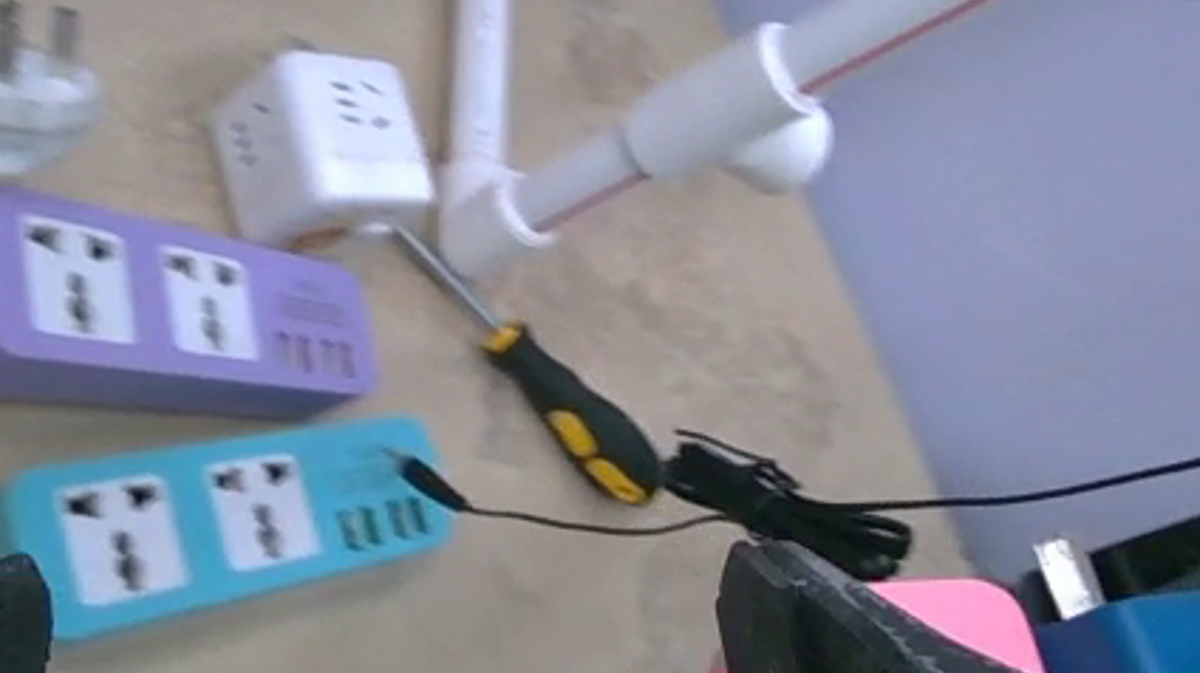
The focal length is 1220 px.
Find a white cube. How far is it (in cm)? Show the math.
Pixel: (326, 148)
Edges: (221, 172), (415, 121)
Size in pixels = √((415 − 221)² + (172 − 121)²) = 201 px
Real size ≈ 7.3 cm
Depth = focal length × real size ÷ size in pixels = 1220 × 7.3 ÷ 201 = 44.3 cm
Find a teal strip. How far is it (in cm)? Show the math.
Pixel: (213, 516)
Edges: (185, 446), (225, 602)
Size in pixels = √((225 − 185)² + (602 − 446)²) = 161 px
Real size ≈ 4.9 cm
Depth = focal length × real size ÷ size in pixels = 1220 × 4.9 ÷ 161 = 37.1 cm
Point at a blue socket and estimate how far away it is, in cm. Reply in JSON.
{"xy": [1161, 668], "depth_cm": 18.4}
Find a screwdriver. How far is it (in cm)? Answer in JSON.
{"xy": [567, 414], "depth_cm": 51.8}
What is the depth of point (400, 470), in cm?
42.6
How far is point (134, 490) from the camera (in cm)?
35.3
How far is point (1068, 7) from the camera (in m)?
0.690
